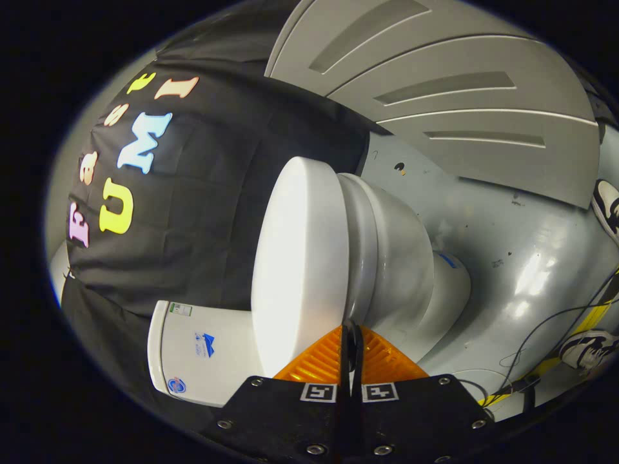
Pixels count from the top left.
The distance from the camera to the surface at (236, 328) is 467 millimetres.
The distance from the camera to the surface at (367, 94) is 264 millimetres.
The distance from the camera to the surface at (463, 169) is 387 millimetres.
